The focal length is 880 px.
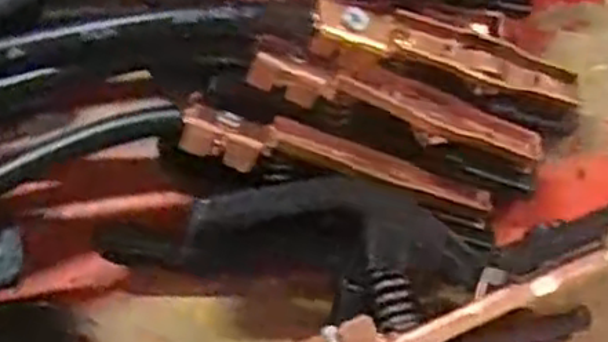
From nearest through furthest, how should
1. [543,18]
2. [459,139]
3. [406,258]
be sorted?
[406,258] < [459,139] < [543,18]

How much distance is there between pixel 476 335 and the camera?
255 millimetres

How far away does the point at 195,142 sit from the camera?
0.253m

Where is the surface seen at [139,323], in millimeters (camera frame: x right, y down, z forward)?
(-52, 49, 280)

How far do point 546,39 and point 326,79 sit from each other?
99 millimetres

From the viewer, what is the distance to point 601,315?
0.899ft

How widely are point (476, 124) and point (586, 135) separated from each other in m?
0.050

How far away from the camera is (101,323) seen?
0.914ft

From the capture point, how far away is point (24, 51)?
24.5 centimetres

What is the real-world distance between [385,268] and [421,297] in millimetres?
13

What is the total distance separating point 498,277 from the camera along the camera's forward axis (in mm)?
243

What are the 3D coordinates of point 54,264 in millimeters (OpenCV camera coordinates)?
(-81, 30, 286)

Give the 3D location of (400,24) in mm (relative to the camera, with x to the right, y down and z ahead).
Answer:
(29, -45, 268)

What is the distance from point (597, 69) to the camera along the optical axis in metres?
0.310

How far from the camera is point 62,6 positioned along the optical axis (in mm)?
258

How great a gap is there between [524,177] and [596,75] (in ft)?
0.185

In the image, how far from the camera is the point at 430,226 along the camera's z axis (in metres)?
0.248

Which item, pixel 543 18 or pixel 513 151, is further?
pixel 543 18

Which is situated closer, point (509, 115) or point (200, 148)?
point (200, 148)

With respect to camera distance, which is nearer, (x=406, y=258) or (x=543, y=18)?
(x=406, y=258)

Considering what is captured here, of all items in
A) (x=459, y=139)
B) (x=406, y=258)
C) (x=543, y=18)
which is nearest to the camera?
(x=406, y=258)

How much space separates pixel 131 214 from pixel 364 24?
10.3 centimetres
